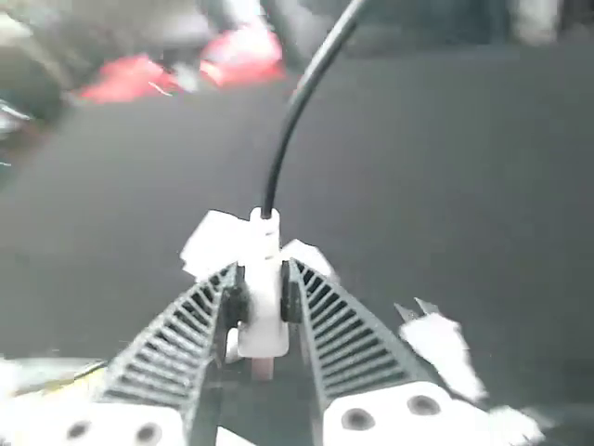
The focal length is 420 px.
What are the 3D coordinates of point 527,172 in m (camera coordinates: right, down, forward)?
(0.163, -0.031, 0.293)

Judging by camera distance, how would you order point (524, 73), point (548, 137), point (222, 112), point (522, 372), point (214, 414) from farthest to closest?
point (222, 112) > point (524, 73) > point (548, 137) > point (522, 372) > point (214, 414)

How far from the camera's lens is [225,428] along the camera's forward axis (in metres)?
0.255

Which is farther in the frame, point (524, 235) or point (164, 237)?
point (164, 237)

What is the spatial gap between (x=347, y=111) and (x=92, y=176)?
363 millimetres

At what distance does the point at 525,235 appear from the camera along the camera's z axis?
0.860 feet

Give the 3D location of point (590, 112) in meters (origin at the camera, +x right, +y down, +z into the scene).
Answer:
(0.216, -0.075, 0.304)

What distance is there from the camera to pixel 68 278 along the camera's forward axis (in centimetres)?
43.3

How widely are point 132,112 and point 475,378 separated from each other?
63.5 cm

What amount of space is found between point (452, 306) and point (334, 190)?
0.144 metres

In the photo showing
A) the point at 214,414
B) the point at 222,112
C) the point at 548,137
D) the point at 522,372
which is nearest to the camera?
the point at 214,414

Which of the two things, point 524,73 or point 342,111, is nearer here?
point 524,73

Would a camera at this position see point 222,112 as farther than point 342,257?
Yes

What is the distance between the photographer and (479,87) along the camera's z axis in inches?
14.66

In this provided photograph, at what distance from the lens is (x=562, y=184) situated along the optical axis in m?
0.275

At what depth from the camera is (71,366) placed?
34.5 centimetres

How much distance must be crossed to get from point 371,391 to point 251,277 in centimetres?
5.5

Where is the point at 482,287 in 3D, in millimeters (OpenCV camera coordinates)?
(113, 42, 251)

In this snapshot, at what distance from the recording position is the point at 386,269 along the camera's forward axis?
285 millimetres

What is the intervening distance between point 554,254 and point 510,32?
503 millimetres

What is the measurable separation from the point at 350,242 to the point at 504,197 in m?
0.109

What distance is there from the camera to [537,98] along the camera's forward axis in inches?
13.16

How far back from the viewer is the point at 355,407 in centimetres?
7.6
